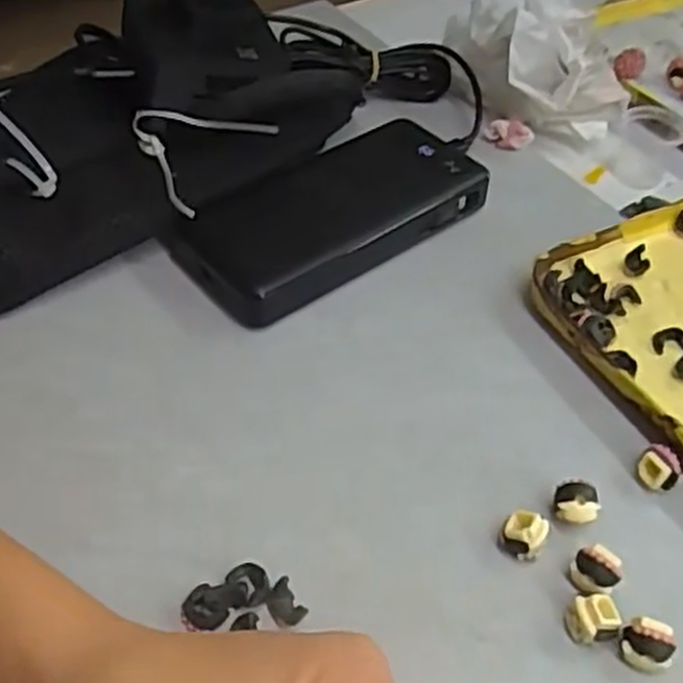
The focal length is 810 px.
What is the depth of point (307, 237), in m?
0.405
